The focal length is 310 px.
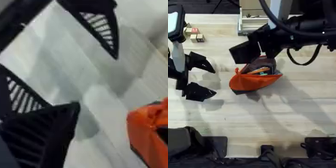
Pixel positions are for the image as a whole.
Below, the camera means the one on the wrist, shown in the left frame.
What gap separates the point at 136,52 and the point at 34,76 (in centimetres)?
17.9

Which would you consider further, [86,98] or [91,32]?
[86,98]

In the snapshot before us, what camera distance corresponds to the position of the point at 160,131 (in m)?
0.336

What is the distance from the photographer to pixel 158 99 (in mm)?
431

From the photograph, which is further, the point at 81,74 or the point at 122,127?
the point at 81,74

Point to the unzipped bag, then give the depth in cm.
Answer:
(164,146), 32.2 cm

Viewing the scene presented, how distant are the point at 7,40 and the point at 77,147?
0.198 meters

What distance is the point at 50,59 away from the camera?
0.536 meters

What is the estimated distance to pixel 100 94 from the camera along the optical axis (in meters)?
0.476

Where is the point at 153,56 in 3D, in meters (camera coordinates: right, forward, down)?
(0.102, 0.454, -0.041)

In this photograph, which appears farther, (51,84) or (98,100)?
(51,84)

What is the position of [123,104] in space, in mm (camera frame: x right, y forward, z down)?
(58, 454, 31)

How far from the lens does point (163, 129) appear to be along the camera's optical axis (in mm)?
335

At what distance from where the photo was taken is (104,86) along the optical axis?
47.6cm

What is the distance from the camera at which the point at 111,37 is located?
0.387 metres

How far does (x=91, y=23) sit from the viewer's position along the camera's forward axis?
0.374 m

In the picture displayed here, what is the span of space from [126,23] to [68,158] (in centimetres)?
22.6

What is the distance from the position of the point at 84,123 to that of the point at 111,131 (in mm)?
46
